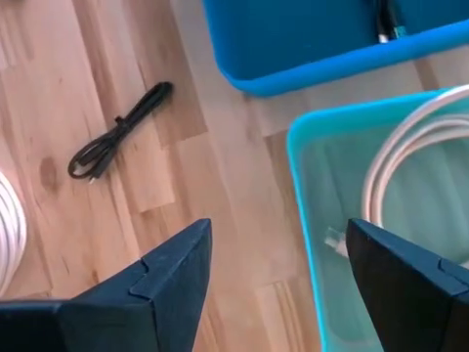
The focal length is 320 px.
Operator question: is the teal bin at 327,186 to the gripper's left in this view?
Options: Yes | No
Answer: No
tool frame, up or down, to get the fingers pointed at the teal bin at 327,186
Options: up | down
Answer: down
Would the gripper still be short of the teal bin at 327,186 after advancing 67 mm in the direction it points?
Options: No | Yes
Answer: Yes
